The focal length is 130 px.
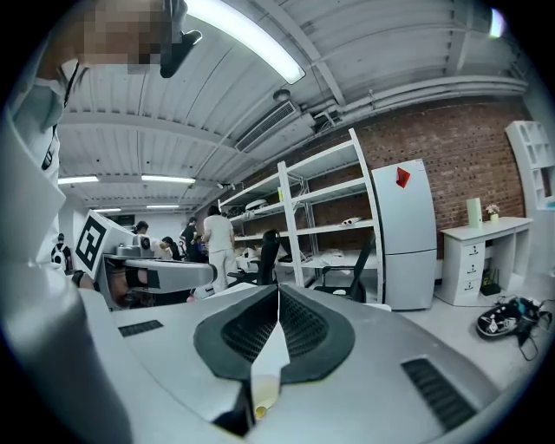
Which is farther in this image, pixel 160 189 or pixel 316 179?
pixel 160 189

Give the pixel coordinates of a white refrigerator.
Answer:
(404,233)

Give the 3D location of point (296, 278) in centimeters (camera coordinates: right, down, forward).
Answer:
(23.2, 79.3, 169.2)

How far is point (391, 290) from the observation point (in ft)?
3.294

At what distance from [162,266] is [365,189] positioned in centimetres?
203.0

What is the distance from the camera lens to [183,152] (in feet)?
7.042

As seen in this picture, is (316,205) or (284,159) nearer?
(316,205)

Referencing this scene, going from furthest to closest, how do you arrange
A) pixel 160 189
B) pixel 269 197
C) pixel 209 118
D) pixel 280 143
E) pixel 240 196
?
pixel 160 189, pixel 269 197, pixel 240 196, pixel 280 143, pixel 209 118

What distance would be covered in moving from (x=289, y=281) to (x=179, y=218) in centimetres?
606.7

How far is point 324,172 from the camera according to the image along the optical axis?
1.939 meters

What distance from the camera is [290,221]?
1696mm

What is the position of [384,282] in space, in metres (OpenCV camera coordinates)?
(1.099, 0.642, 1.071)

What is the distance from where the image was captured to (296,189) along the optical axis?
235.8 centimetres

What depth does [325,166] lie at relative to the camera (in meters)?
1.720

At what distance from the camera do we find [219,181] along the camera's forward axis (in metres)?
4.045

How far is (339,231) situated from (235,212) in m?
2.108

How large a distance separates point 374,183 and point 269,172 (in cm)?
215.4

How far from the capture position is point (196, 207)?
576.4 cm
